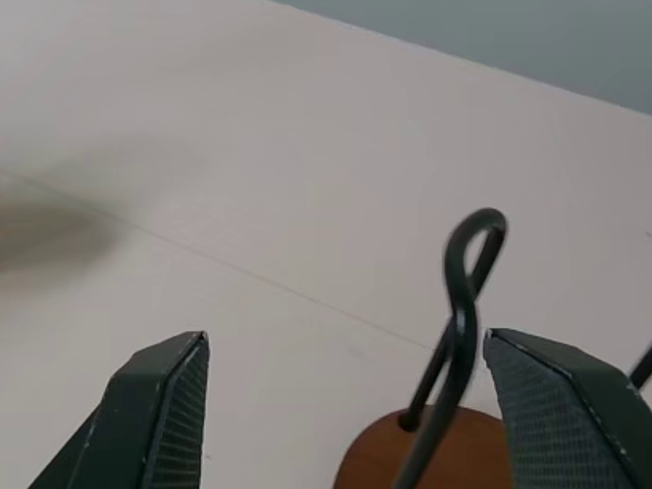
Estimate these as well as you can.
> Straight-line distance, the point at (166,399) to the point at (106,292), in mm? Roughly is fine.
Approximately 255 millimeters.
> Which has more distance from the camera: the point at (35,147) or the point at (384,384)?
The point at (35,147).
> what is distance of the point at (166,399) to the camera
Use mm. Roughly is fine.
Approximately 73 millimeters.
